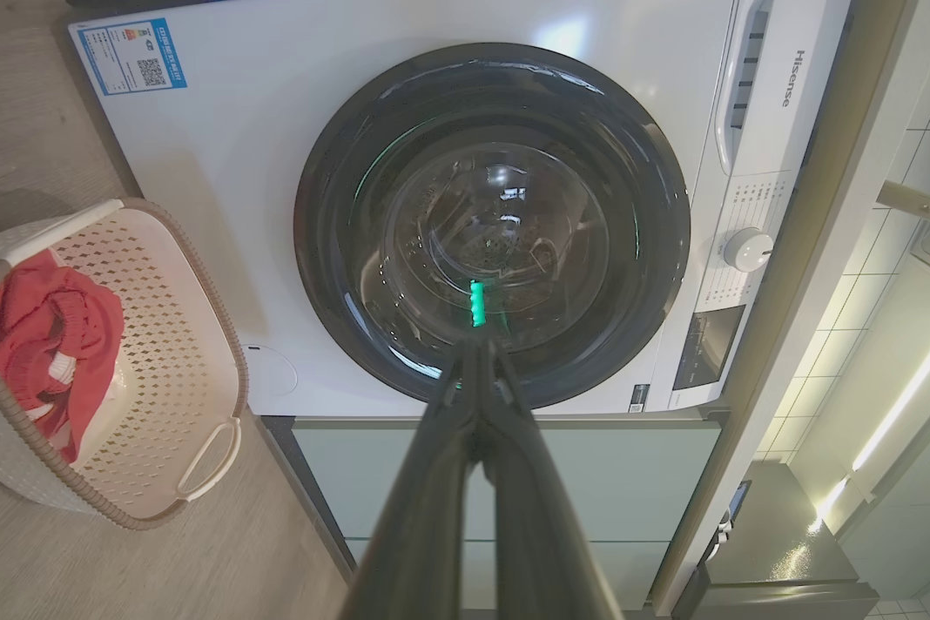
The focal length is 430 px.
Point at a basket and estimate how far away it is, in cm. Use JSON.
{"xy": [130, 484], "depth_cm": 44.2}
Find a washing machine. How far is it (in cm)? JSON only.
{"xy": [405, 151], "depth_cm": 48.7}
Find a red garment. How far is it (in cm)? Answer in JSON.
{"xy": [57, 314], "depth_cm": 36.2}
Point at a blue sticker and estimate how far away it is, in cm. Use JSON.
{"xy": [130, 49], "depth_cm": 44.5}
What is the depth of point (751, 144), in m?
0.482
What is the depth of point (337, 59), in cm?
44.1
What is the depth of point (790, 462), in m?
1.578
